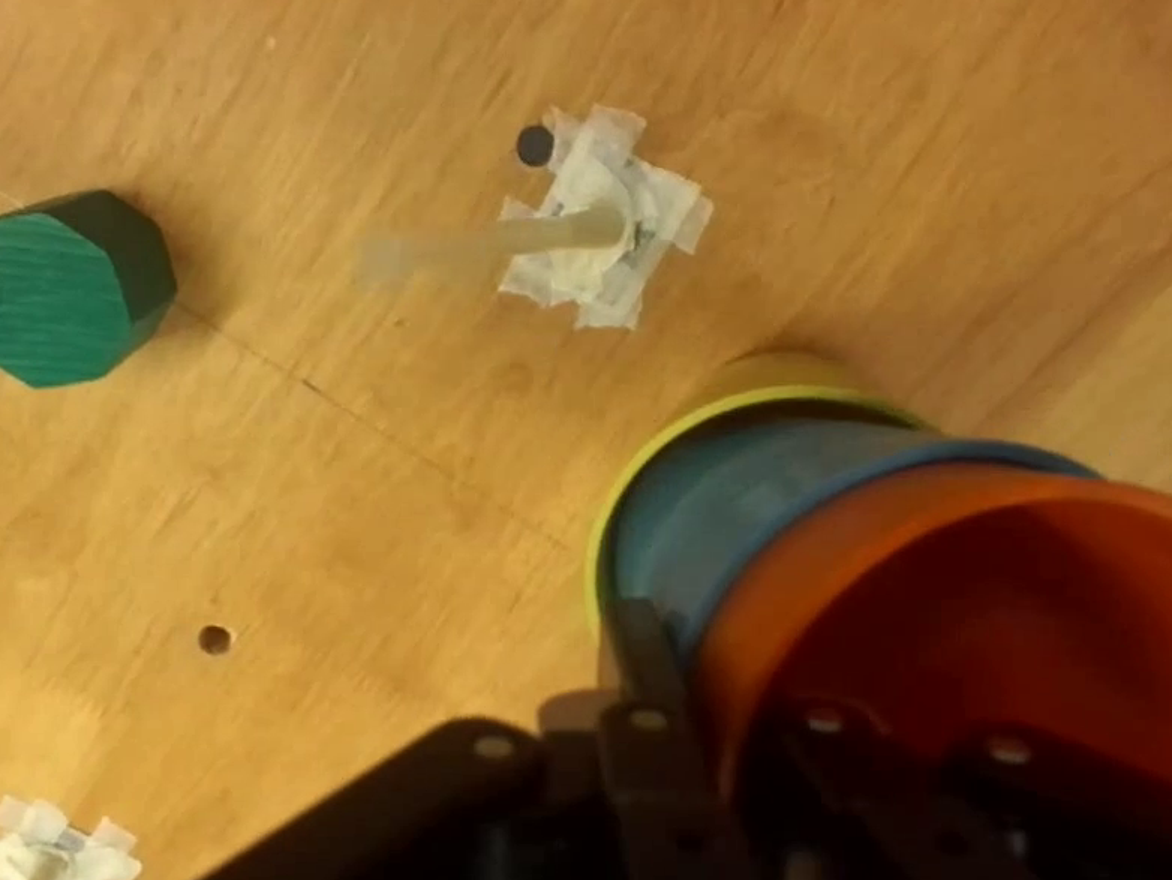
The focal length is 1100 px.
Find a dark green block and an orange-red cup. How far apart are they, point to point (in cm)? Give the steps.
Dark green block: at (50, 293), depth ≈ 23.6 cm
Orange-red cup: at (1076, 631), depth ≈ 18.0 cm
Difference across the image ≈ 20.1 cm
Depth difference = 23.6 − 18.0 = 5.6 cm
Distance = √(difference across the image² + depth difference²) = √(20.1² + 5.6²) = 20.9 cm
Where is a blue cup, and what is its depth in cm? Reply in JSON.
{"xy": [739, 472], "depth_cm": 17.9}
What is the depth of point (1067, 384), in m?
0.274
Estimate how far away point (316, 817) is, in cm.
10.8
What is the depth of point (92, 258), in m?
0.233
